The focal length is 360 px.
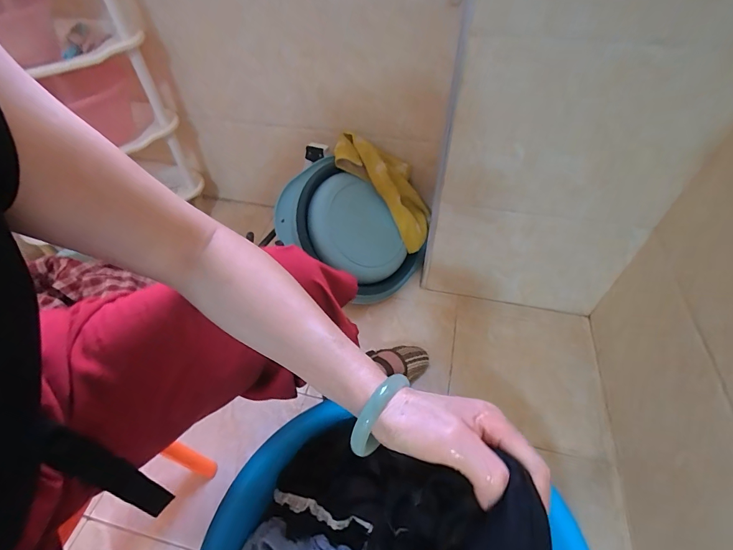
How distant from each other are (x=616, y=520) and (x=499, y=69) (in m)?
0.779

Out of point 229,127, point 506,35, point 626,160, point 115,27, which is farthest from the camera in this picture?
point 229,127

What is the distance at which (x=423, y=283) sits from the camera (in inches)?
37.94

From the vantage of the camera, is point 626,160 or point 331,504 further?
point 626,160

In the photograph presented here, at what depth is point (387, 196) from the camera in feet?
2.988

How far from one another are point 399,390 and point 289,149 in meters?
0.905

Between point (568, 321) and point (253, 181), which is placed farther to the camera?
point (253, 181)

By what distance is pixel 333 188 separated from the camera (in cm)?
86.2

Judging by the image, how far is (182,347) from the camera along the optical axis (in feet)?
1.203

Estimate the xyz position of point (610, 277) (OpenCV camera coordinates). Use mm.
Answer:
(551, 6, 823)

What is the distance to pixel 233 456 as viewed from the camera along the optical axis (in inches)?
27.88

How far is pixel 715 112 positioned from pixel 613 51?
0.638ft

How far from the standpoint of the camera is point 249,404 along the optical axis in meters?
0.771

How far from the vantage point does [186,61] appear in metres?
0.942

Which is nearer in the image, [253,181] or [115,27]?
[115,27]

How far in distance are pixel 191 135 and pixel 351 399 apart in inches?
40.17

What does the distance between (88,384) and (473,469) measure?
0.364 m

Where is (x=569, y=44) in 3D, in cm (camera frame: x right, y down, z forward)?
(28.0, -31.8, 50.4)

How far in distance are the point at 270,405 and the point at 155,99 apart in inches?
31.02

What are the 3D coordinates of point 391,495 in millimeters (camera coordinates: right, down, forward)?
(36, 314, 520)

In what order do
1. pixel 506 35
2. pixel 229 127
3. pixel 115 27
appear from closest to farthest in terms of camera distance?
pixel 506 35 < pixel 115 27 < pixel 229 127

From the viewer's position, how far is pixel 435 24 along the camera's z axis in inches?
28.81

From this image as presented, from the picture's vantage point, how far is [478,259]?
0.870 metres
